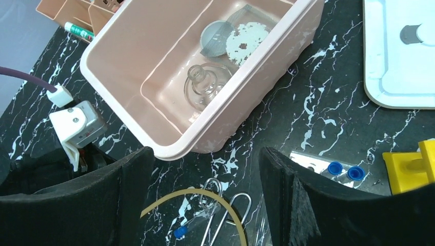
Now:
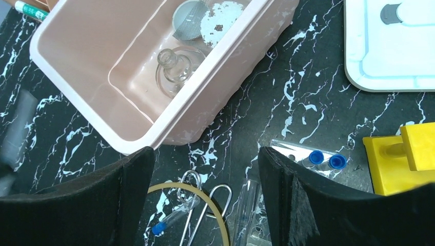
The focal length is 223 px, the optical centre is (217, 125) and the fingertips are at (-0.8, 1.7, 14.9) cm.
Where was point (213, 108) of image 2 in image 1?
[235, 120]
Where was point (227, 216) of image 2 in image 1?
[246, 223]
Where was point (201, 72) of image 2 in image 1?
[230, 86]
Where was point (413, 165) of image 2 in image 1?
[432, 179]
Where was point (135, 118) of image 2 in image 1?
[163, 126]
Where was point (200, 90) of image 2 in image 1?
[228, 103]
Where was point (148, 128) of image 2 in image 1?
[179, 136]
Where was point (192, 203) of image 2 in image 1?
[213, 209]
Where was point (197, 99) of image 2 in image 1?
[224, 110]
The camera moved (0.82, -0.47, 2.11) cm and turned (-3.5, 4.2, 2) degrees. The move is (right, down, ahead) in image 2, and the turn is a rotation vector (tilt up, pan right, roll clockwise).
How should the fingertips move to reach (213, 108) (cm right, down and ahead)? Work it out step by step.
Match in image 1: (235, 120)
Lens distortion: small
With the camera's turn undone = (235, 120) rotated by (3.5, -4.2, -2) degrees = (218, 106)
Parallax in x = 218 - 213 = 5 px, too small to triangulate
Depth ≈ 27.9 cm
Right of the camera = (x - centre x) × depth / focal length = (213 - 217) × 27.9 / 223 = -0.5 cm
Down from the camera = (y - centre y) × depth / focal length = (108 - 125) × 27.9 / 223 = -2.1 cm
From the fingertips = (right, down, depth) - fingertips = (-0.5, -2.1, 27.9) - (-0.8, 1.7, 14.9) = (0.3, -3.8, 13.0) cm
Would closing now pinch that exact spot? no
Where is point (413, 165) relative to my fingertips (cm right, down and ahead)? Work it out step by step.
Match in image 1: (432, 179)
Lens distortion: small
With the camera's turn undone = (432, 179) rotated by (3.5, -4.2, -2) degrees = (402, 155)
Parallax in x = 402 - 413 = -11 px
Pixels from centre = 402 - 217 = 185 px
Depth = (focal length × move right - pixels from centre × move ahead) / parallax = (223 × 0.82 - 185 × 2.11) / (-11) = (182.86 - 390.35) / (-11) = -207.49 / (-11) = 18.9 cm
Right of the camera ≈ 16.8 cm
Down from the camera ≈ 3.5 cm
From the fingertips = (right, down, depth) - fingertips = (16.8, 3.5, 18.9) - (-0.8, 1.7, 14.9) = (17.6, 1.8, 4.0) cm
Would closing now pinch that exact spot? no
